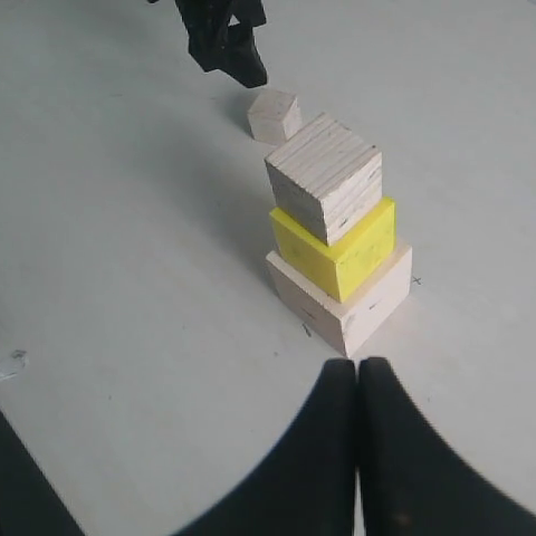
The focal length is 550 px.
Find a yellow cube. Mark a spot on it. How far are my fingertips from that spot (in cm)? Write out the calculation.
Where the fingertips would meet: at (357, 401), depth ≈ 12.0 cm
Yellow cube: at (341, 267), depth ≈ 35.8 cm
Forward = object depth - fingertip depth = 35.8 - 12.0 = 23.8 cm
Right of the fingertips ≈ -0.7 cm
Down from the fingertips ≈ -2.0 cm
Total distance = √(forward² + right² + down²) = √(23.8² + (-0.7)² + (-2.0)²) = 23.9 cm
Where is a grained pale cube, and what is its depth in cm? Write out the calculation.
Pixel: (325, 173)
Edge pixels: (290, 139), (365, 214)
Apparent size = √((365 - 290)² + (214 - 139)²) = 106 px
Real size ≈ 6.7 cm
Distance = focal length · real size / apparent size = 550 · 6.7 / 106 = 34.8 cm
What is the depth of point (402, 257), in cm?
42.0
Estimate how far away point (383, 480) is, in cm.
7.3
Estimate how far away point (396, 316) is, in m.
0.477
